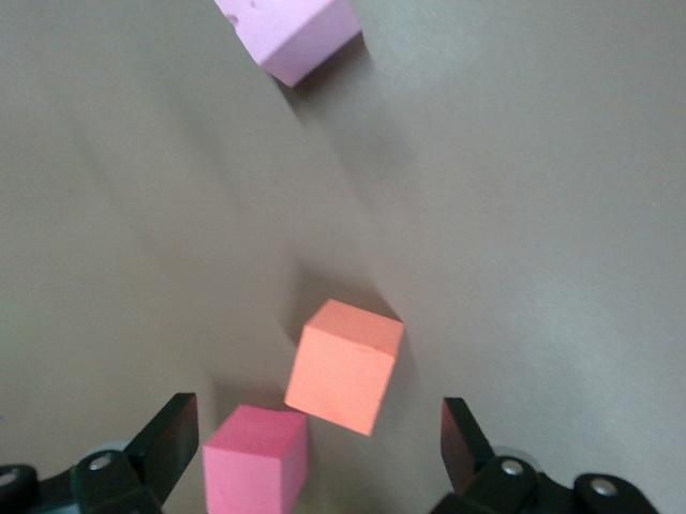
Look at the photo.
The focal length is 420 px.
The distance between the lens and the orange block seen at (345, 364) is 261 millimetres.
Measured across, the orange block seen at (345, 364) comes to 61 millimetres.
